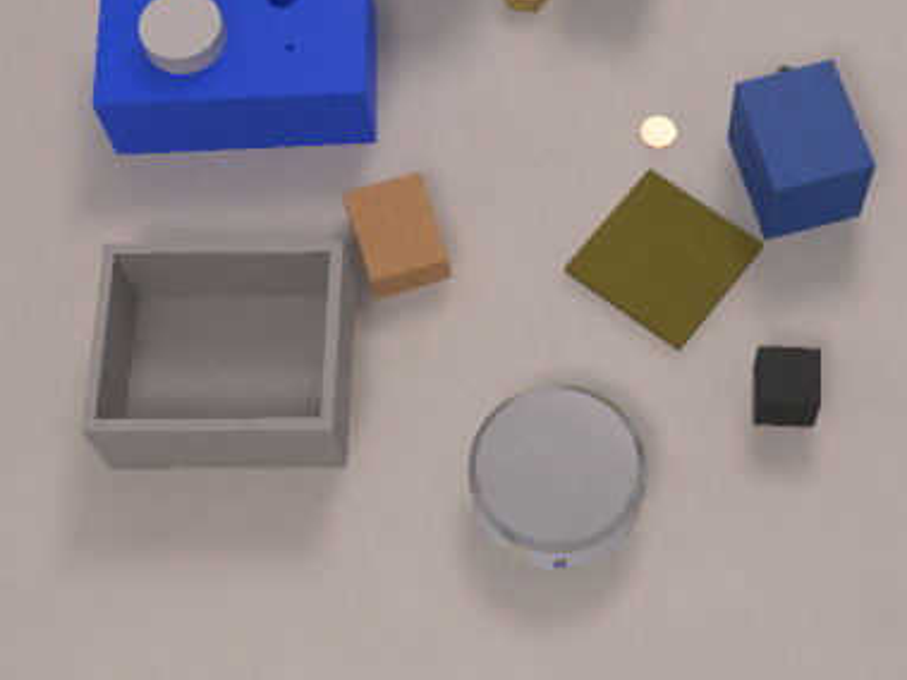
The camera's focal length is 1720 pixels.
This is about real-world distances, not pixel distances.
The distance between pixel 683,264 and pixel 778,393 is 9.6 centimetres.
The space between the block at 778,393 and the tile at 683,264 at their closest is 3.5 centimetres.
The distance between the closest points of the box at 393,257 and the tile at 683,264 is 5.9 centimetres.
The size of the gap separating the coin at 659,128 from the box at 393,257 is 12.1 centimetres.
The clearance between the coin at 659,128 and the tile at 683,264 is 1.5 centimetres.
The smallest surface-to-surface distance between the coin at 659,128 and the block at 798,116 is 2.8 centimetres.
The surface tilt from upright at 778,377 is 90°.
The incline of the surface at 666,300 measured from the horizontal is 0°.
